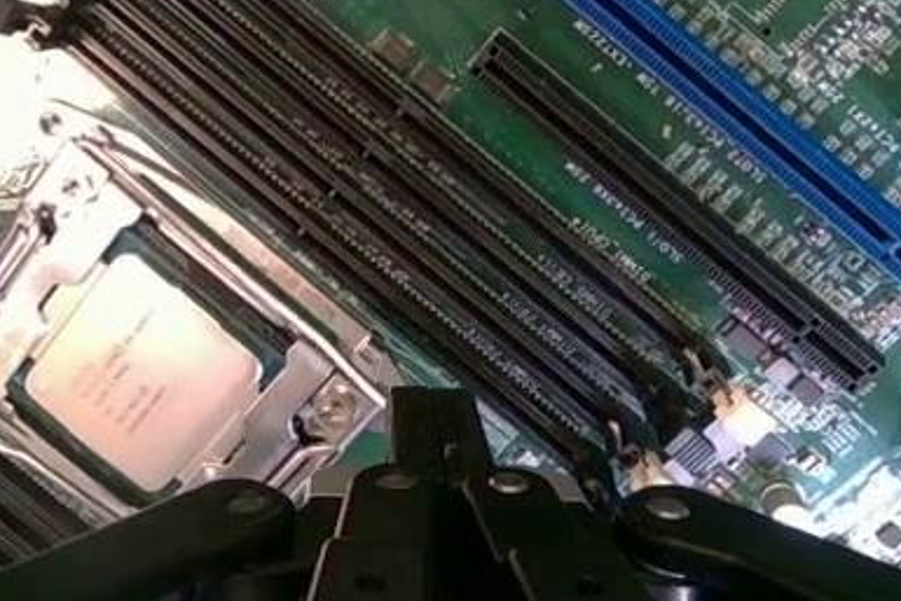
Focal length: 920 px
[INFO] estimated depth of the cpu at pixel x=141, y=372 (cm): 19.0
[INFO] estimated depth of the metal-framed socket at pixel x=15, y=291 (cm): 19.4
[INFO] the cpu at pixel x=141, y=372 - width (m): 0.038
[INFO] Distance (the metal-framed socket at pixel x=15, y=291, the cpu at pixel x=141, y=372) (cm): 3.2
